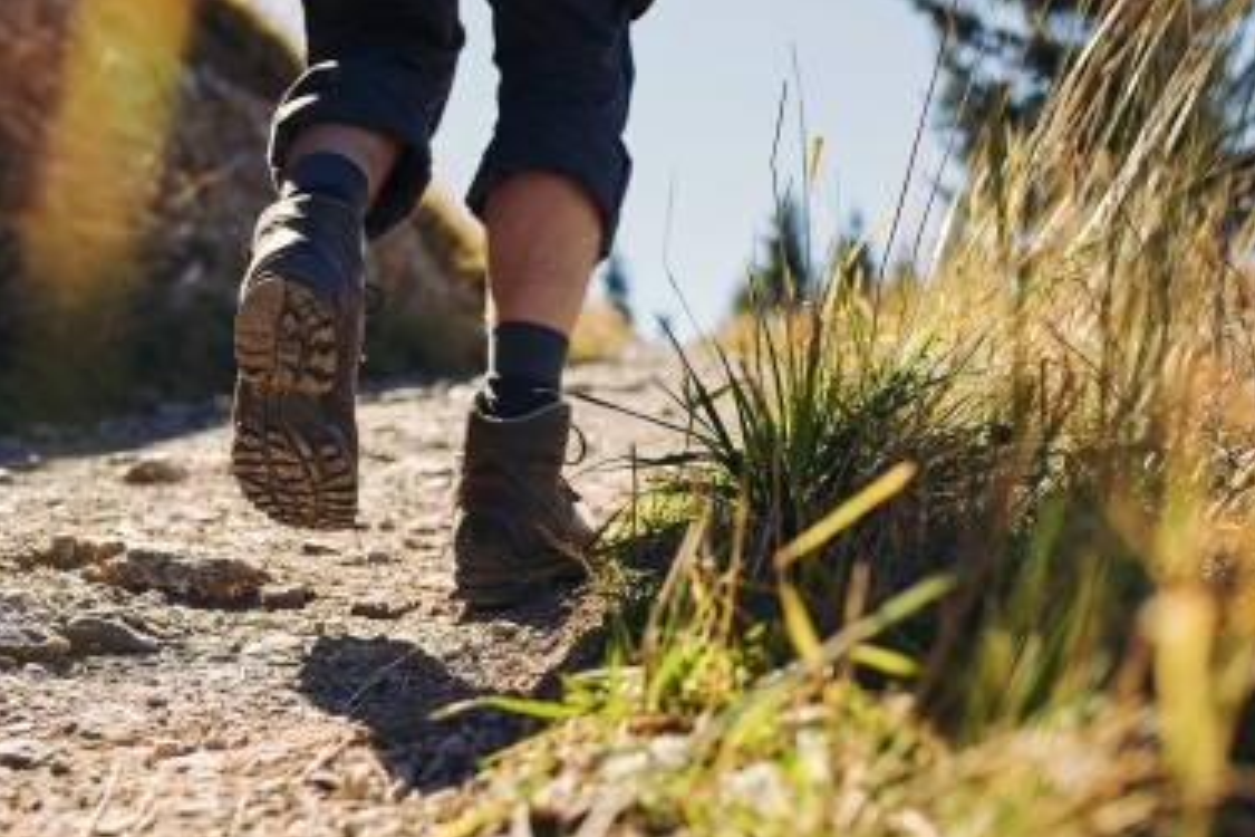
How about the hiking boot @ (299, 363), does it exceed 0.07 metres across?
Yes.
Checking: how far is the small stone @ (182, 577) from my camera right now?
Approximately 1.8 metres.
